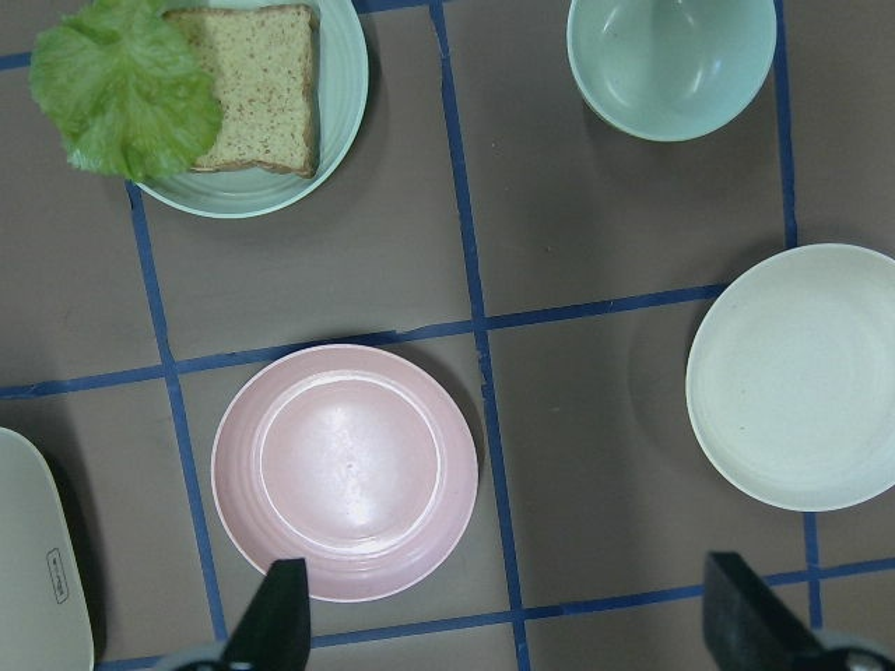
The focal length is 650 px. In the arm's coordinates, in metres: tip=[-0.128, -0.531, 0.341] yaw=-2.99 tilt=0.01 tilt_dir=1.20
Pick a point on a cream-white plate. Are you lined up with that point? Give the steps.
Cream-white plate: pixel (790, 366)
Going straight down, the gripper lands at: (469, 360)
Error right in the picture ≈ 0.249 m
Error up in the picture ≈ -0.006 m
Picture right, in the arm's axes = (cos(yaw), sin(yaw)) = (cos(-2.99), sin(-2.99)) = (-0.989, -0.151)
Picture up, in the arm's axes = (-sin(yaw), cos(yaw)) = (0.151, -0.989)
Move = error right × picture right + error up × picture up = 0.249 × (-0.989, -0.151) + (-0.006) × (0.151, -0.989) = (-0.247, -0.032) m
Target = tip + move = (-0.128, -0.531) + (-0.247, -0.032) = (-0.375, -0.563) m
Length of the move = √((-0.247)² + (-0.032)²) = 0.249 m
Lined up (within 0.02 m)? 0.249 ≥ 0.02, so no
